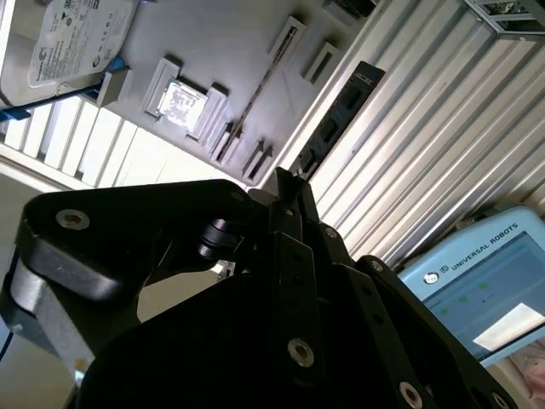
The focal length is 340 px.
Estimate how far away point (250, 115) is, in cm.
32.3
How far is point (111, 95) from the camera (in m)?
0.291
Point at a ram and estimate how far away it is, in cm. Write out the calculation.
Location: (341, 111)
Edge pixels: (301, 168), (373, 66)
Size in the image = √((373 - 301)² + (168 - 66)²) = 125 px
True size ≈ 5.1 cm
Depth = focal length × true size / size in the image = 340 × 5.1 / 125 = 13.9 cm
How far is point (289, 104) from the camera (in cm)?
31.9
